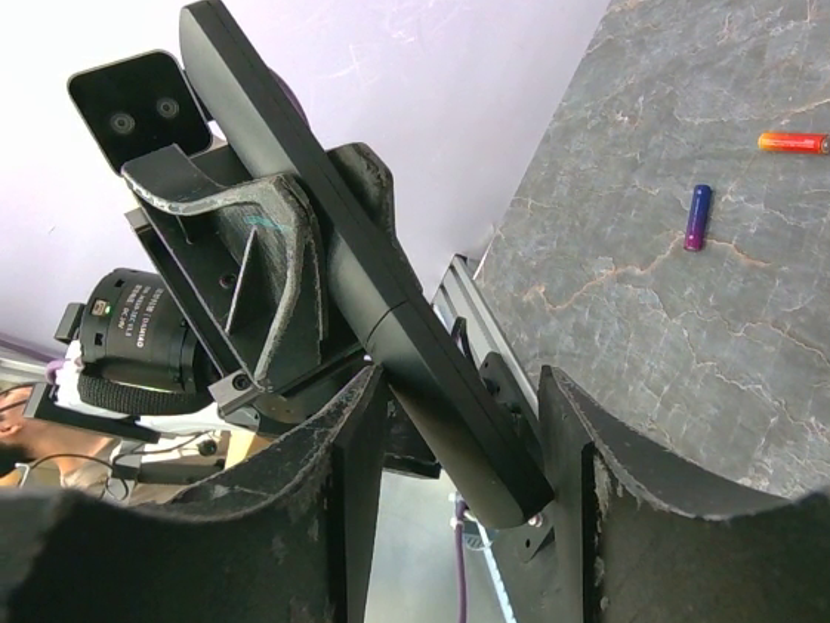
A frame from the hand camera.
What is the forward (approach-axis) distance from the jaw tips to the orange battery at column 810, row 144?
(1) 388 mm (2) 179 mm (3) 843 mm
(2) 179 mm
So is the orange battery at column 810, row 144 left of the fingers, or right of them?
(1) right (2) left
(1) right
